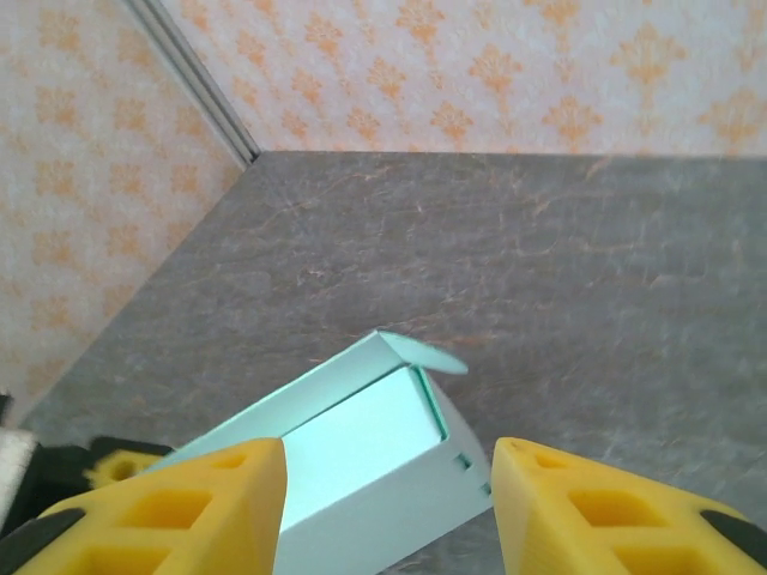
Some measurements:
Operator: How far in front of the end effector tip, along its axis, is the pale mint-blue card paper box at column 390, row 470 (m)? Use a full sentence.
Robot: The along-axis distance from the fingertips to the pale mint-blue card paper box at column 390, row 470 works out to 0.068 meters.
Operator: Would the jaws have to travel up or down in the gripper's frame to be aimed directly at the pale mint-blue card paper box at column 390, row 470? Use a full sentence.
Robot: In the gripper's frame, pointing straight at the pale mint-blue card paper box at column 390, row 470 requires the gripper to move down.
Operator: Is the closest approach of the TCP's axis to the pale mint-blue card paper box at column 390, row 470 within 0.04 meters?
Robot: No
